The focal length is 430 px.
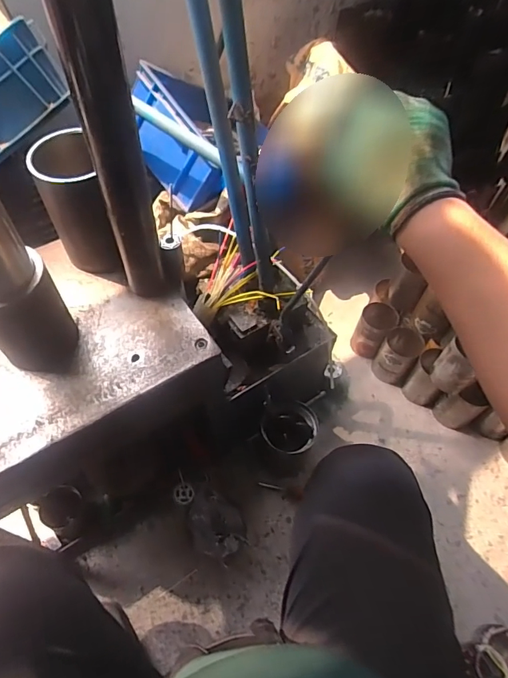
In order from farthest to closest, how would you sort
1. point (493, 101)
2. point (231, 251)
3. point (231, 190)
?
point (493, 101) → point (231, 251) → point (231, 190)

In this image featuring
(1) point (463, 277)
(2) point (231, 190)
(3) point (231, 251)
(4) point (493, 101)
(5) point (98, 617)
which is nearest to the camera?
(1) point (463, 277)

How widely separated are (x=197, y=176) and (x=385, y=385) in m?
0.698

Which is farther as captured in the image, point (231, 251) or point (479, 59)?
point (479, 59)

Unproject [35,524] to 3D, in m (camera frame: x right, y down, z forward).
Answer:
(-0.475, 0.401, 0.871)

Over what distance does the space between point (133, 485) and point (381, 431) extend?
604mm

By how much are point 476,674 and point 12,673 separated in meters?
0.711

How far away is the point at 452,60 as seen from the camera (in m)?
1.224

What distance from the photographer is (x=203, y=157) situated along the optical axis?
0.854 meters

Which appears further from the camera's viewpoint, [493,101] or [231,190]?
[493,101]

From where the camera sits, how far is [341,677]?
1.105 ft

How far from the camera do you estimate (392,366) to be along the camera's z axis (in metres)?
1.089

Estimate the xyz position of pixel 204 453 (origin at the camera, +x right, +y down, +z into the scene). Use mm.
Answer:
(-116, 264, 956)

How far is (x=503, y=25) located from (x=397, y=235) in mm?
1140

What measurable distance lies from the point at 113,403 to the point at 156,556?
0.468 m

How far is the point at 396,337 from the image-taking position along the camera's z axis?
45.73 inches

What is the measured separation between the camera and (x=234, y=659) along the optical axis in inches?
15.32

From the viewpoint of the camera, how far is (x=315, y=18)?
1.309 m

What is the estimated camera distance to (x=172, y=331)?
0.676 metres

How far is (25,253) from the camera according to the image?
525mm

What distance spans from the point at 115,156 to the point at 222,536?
2.447 feet

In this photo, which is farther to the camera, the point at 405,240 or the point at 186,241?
the point at 186,241

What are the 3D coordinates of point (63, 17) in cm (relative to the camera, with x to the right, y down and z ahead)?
(-17.8, -29.7, 39.8)
